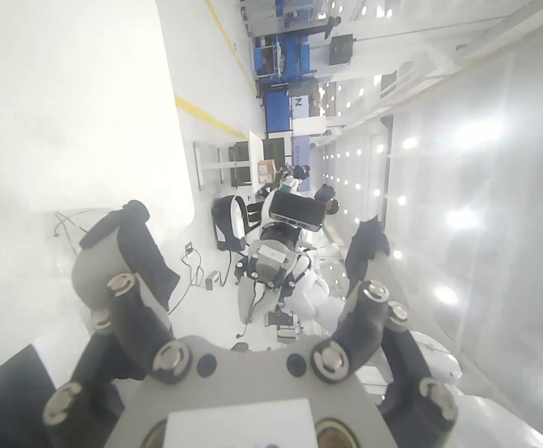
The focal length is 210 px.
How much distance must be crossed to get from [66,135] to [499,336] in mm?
5206

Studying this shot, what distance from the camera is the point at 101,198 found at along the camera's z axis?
328 millimetres

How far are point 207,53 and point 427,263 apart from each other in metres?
5.277

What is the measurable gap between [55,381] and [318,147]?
6864mm

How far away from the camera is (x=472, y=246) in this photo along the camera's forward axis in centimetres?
379.4

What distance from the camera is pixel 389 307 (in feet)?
0.279

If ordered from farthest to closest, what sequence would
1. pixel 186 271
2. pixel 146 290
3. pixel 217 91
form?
pixel 217 91, pixel 186 271, pixel 146 290

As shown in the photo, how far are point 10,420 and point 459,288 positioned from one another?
17.325 ft

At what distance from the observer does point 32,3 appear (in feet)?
0.746

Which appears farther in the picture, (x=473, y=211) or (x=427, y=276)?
(x=427, y=276)

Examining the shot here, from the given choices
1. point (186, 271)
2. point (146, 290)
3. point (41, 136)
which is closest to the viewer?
point (146, 290)

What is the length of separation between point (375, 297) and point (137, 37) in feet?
2.057

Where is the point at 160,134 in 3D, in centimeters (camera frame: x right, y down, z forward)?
(-27.3, -22.1, 48.2)

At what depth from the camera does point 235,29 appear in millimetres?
3361

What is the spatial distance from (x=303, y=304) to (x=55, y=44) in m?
0.620

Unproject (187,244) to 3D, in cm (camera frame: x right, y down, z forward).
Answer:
(-78.2, 17.9, 186.9)

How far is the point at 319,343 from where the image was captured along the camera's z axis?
0.066 metres

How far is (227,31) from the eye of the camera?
9.667 feet

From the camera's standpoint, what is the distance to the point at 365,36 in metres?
4.684

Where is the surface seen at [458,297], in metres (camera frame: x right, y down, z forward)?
(3.271, 1.281, 4.000)

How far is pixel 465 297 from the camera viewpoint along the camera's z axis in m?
3.895

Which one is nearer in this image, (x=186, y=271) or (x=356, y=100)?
(x=186, y=271)
